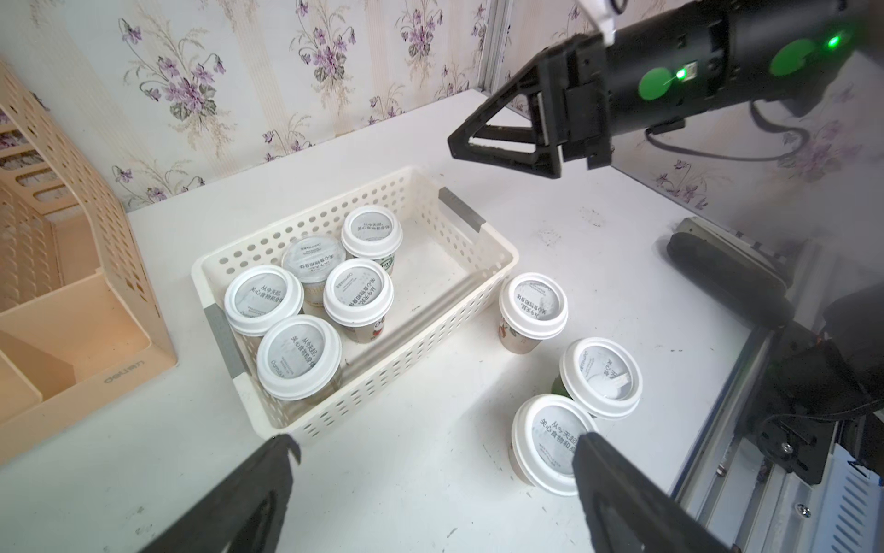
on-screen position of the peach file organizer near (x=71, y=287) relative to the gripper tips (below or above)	above
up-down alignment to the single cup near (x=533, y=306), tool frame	down by 10 centimetres
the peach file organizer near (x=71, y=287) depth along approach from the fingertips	18 centimetres
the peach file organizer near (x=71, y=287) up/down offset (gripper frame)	down by 5 centimetres
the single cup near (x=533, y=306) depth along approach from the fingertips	22 centimetres
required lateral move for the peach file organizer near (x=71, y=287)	left
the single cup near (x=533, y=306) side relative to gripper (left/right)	right
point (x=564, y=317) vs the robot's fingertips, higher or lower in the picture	higher
